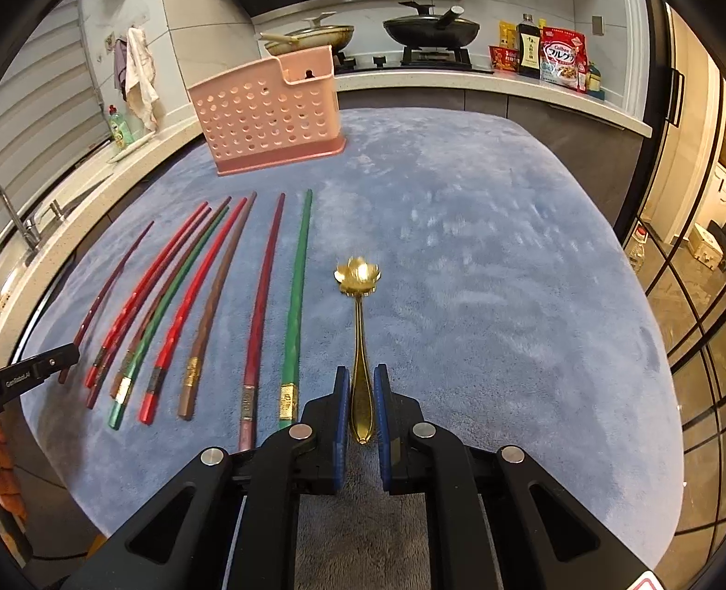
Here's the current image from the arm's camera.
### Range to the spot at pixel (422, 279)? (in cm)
18.0

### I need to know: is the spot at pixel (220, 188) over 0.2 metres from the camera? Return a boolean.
true

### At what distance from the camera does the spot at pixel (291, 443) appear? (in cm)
6.8

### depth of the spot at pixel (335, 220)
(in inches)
9.1

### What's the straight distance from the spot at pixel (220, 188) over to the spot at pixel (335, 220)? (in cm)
19.5

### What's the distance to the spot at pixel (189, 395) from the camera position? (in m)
0.137

